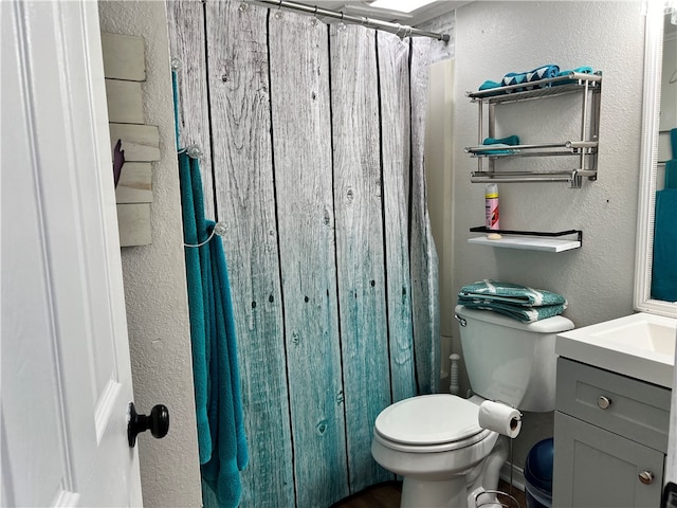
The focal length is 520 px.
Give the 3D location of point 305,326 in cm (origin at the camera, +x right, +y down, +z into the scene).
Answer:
(-13, 27, 198)

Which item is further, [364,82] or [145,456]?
[364,82]

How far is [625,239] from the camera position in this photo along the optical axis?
5.85ft

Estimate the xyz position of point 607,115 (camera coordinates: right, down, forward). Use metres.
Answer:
(0.92, -0.47, 1.79)

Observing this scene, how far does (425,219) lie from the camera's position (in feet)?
7.49

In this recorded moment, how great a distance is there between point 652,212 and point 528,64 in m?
0.74

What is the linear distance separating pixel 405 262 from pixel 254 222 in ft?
2.49

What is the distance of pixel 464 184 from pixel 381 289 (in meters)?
0.61

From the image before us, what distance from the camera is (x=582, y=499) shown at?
1496 mm

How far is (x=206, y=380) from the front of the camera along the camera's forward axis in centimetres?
123

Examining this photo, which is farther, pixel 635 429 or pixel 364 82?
pixel 364 82

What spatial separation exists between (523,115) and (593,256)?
606mm

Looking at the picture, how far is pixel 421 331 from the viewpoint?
2395 millimetres

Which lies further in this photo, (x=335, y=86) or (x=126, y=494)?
(x=335, y=86)

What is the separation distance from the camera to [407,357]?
232cm

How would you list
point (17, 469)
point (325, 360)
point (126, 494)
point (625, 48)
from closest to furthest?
point (17, 469), point (126, 494), point (625, 48), point (325, 360)

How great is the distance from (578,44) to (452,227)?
0.90m

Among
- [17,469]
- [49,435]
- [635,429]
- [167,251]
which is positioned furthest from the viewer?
[635,429]

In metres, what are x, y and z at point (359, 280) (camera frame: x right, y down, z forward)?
(0.08, 0.11, 2.13)

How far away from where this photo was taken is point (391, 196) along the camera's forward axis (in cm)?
219

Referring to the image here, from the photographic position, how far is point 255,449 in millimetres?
1883

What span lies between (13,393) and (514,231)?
199 centimetres

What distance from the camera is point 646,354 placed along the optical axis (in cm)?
133
